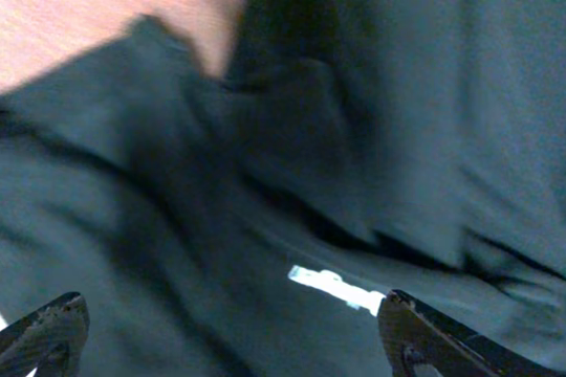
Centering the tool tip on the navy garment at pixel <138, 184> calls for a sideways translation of 4.7 cm left.
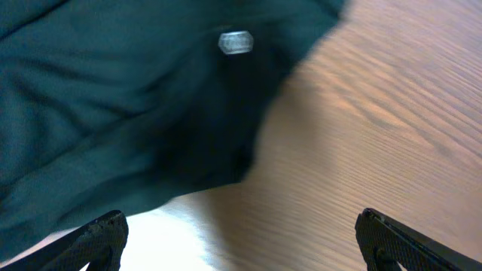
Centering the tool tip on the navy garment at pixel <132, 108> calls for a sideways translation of 9.2 cm left.
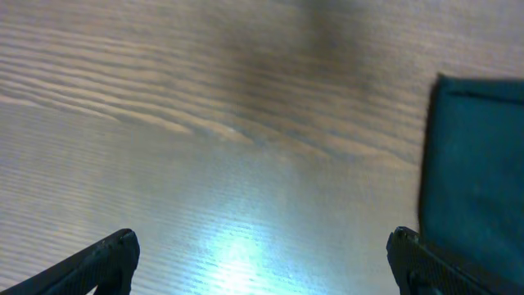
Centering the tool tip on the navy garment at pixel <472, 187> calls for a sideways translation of 19.6 cm right.
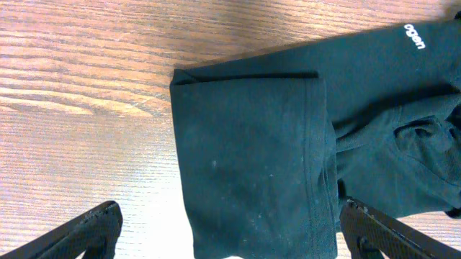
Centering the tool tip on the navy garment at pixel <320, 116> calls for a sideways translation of 9.2 cm right.
